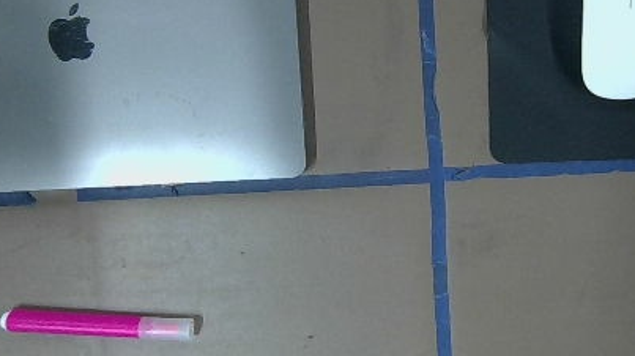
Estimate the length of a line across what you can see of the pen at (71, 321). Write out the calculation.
True size ~ 13.9 cm
Edges: (0, 318), (199, 328)
Size in pixels = sqrt((199 - 0)**2 + (328 - 318)**2) = 199 px
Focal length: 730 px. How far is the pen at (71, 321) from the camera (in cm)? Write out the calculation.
Depth = focal length * true size / size in pixels = 730 * 13.9 / 199 = 51.0 cm
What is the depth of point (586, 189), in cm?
50.6
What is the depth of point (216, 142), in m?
0.500
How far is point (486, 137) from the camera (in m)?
0.503
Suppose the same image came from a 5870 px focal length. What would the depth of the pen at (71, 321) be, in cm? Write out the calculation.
Depth = focal length * true size / size in pixels = 5870 * 13.9 / 199 = 410.0 cm
